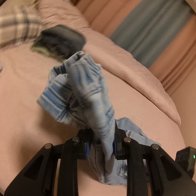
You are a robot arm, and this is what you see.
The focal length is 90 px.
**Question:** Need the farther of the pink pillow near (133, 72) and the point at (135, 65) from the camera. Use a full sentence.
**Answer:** From the camera's viewpoint, the farther of the pink pillow near (133, 72) and the point at (135, 65) is the point at (135, 65).

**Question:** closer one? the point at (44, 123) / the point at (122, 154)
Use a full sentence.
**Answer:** Looking at the point at (44, 123) and the point at (122, 154), what sits nearer the lens is the point at (122, 154).

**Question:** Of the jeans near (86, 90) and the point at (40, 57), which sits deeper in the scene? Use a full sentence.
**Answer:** Of the two, the jeans near (86, 90) and the point at (40, 57), the farther is the point at (40, 57).

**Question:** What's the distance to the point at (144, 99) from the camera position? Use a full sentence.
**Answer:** The distance from the camera to the point at (144, 99) is 51.9 centimetres.

